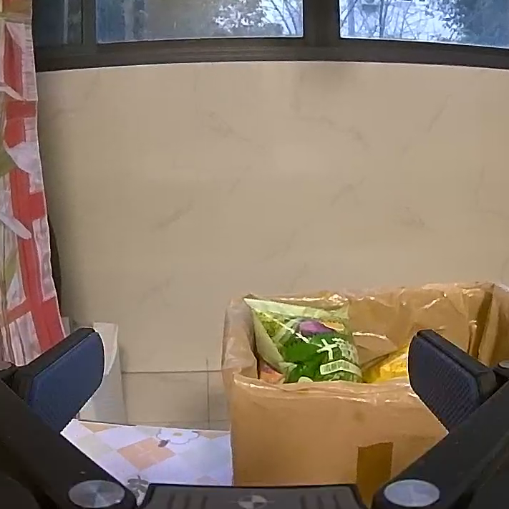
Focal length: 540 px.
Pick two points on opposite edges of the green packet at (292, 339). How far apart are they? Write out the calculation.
Physical size ≈ 9.3 cm
Opposite edges: (254, 340), (353, 339)
Size in pixels = √((353 − 254)² + (340 − 339)²) = 99 px
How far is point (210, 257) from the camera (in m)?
1.605
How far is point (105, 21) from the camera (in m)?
1.575
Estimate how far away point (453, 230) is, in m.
1.657
